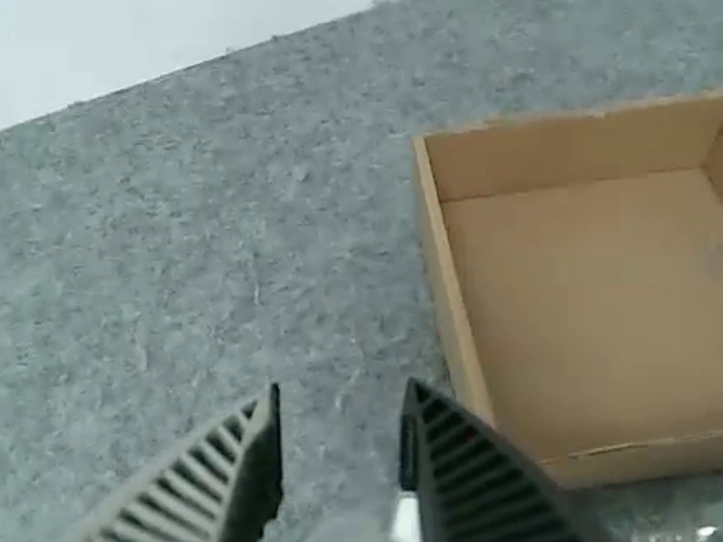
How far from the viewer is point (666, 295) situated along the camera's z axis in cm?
32.2

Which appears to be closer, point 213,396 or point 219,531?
point 219,531

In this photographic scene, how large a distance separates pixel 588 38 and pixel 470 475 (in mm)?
367

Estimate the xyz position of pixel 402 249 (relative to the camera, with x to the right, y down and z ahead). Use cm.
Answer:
(1.9, -1.0, 34.2)

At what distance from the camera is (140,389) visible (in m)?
0.314

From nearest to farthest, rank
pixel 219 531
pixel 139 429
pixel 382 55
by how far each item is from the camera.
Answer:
1. pixel 219 531
2. pixel 139 429
3. pixel 382 55

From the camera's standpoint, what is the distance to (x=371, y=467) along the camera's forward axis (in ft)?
0.941

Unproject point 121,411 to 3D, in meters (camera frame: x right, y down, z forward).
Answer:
(-0.101, 0.059, 0.309)

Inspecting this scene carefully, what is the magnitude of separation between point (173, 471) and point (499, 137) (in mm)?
253

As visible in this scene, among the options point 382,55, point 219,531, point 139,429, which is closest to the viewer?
point 219,531

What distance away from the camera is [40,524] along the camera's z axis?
288mm

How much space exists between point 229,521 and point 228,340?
9.17 inches

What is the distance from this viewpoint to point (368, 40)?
0.425m

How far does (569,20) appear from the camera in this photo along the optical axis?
423 mm

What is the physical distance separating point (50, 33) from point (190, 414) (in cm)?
21.9

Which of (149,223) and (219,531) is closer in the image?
(219,531)

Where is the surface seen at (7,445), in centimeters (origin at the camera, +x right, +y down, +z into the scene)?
(-14.7, 7.3, 30.7)

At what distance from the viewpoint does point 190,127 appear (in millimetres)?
399

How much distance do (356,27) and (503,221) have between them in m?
0.160

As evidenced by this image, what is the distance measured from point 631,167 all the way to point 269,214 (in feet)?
0.565

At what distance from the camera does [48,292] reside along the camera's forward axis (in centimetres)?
34.8

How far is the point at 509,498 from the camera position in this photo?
0.096 m
